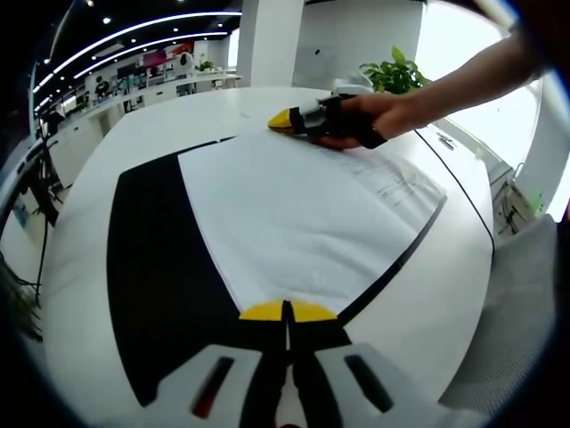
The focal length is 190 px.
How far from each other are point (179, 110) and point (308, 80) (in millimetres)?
3155

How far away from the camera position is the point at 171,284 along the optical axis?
117 millimetres

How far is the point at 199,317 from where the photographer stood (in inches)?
4.12

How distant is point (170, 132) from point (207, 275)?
0.36 m

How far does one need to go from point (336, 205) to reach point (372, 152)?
0.639 feet

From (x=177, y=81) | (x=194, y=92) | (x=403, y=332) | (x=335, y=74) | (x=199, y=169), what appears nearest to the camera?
(x=403, y=332)

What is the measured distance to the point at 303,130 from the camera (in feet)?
0.97

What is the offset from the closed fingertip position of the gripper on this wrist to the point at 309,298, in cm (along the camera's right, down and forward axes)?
(1.2, 0.2, 0.9)

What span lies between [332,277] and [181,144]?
0.32 m

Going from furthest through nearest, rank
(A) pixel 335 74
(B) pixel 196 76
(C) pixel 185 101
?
1. (A) pixel 335 74
2. (B) pixel 196 76
3. (C) pixel 185 101

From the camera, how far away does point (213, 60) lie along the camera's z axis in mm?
4443

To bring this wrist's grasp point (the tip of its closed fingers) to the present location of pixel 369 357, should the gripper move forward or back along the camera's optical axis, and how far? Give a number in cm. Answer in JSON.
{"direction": "back", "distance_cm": 6.5}

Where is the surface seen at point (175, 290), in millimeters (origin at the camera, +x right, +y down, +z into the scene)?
(-85, 58, 115)

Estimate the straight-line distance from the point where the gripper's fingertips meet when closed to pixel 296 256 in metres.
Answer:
0.04

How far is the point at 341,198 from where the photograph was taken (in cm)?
20.3

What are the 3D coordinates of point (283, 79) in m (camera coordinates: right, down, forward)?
(-0.055, -2.112, 2.414)

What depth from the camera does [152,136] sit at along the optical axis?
31.4 cm

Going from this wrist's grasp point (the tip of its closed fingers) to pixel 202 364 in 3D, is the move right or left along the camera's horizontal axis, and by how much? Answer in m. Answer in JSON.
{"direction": "left", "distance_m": 0.034}

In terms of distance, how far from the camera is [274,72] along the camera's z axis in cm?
225.2

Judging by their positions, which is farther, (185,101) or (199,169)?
(185,101)

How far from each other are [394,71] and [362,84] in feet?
2.12

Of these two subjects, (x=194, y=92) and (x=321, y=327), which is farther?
(x=194, y=92)

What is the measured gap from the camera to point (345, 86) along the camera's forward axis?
9.93 inches

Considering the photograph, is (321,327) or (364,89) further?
(364,89)

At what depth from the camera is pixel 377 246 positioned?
16.1cm

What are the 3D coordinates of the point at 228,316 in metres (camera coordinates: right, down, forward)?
(-0.040, 0.070, 0.109)

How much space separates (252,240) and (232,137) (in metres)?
0.23
